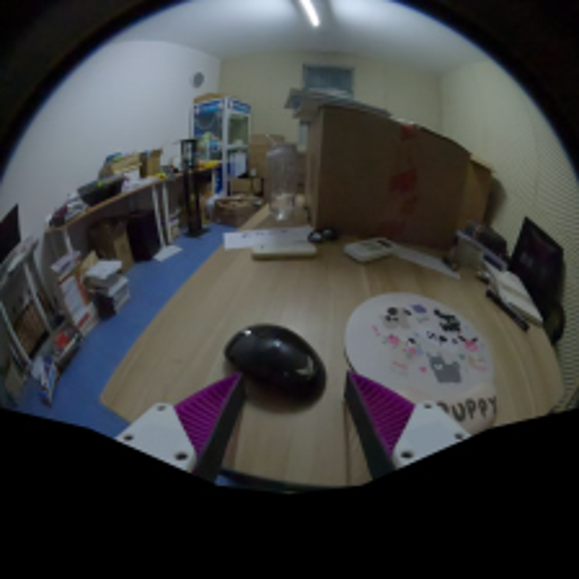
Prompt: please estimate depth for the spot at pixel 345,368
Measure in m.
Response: The spot at pixel 345,368 sits about 0.222m away.

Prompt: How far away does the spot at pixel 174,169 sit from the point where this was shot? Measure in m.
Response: The depth is 2.214m.

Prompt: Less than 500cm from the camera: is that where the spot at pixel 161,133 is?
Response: yep

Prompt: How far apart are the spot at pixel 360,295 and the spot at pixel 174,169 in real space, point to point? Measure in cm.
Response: That's roughly 283.2cm.

